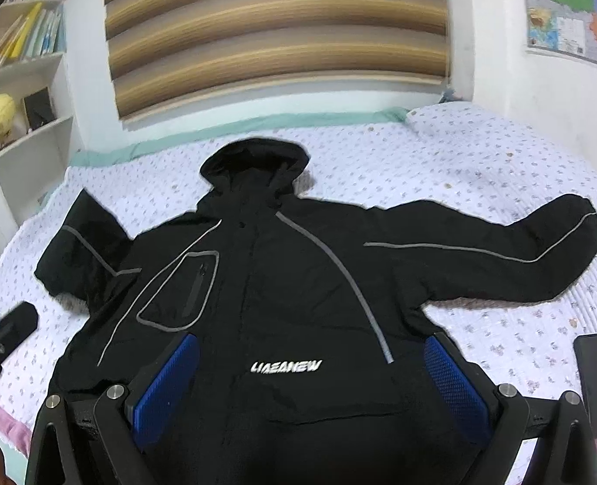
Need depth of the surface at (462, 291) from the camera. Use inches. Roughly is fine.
11 inches
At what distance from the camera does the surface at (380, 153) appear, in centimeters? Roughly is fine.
68 centimeters
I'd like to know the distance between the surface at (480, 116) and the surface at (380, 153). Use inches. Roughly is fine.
15 inches
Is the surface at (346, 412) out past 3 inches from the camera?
Yes
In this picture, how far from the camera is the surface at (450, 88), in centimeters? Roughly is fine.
79 centimeters
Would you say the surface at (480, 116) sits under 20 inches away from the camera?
No
